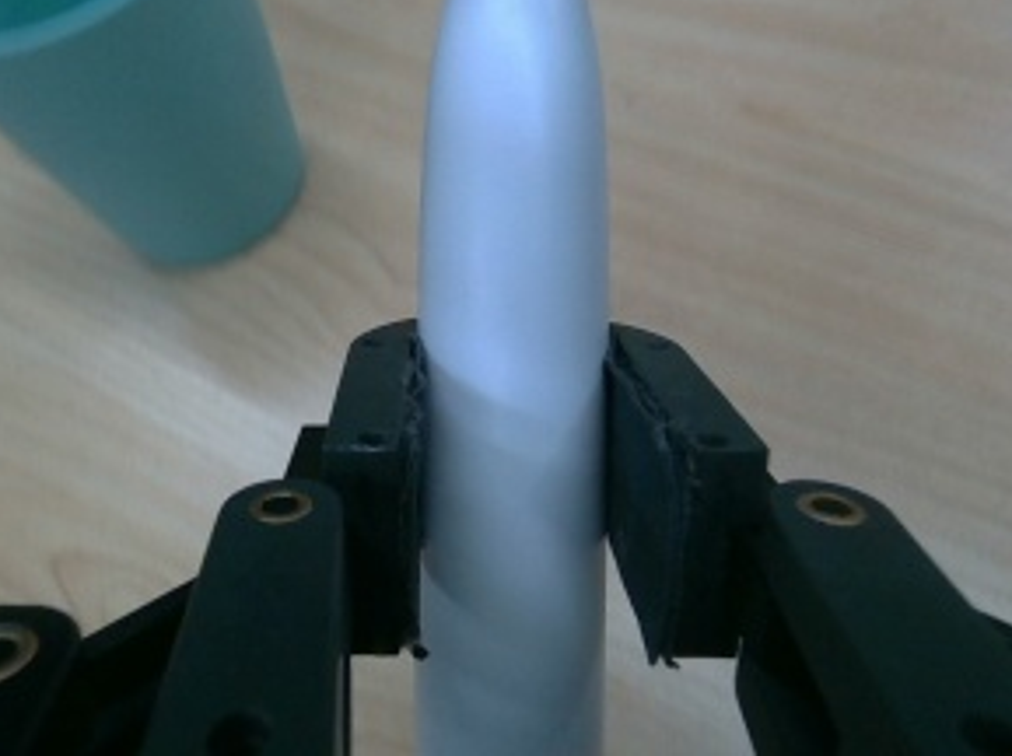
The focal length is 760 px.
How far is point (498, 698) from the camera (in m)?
0.09
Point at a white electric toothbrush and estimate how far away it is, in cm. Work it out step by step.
Location: (509, 232)
Opposite edges: (420, 335), (606, 336)
Size in pixels = √((606 - 420)² + (336 - 335)²) = 186 px
Actual size ≈ 2.3 cm
Distance from the camera = focal length · actual size / size in pixels = 760 · 2.3 / 186 = 9.4 cm
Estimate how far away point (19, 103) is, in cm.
17.6
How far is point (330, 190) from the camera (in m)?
0.26
